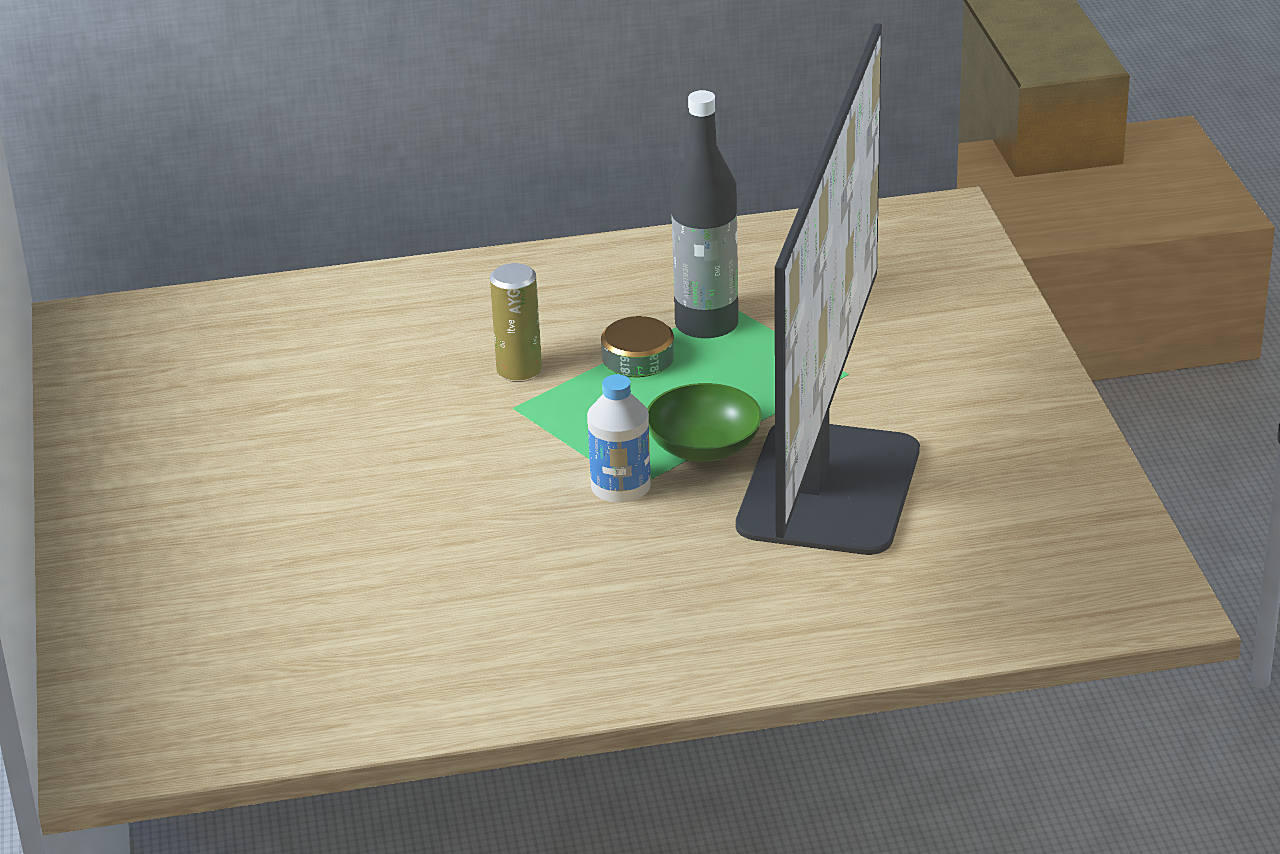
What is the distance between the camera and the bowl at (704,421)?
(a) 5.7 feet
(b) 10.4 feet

(b)

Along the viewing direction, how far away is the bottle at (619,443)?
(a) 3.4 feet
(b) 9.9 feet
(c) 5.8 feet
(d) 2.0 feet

(b)

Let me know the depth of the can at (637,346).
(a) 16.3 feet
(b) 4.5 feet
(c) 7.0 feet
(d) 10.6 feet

(d)

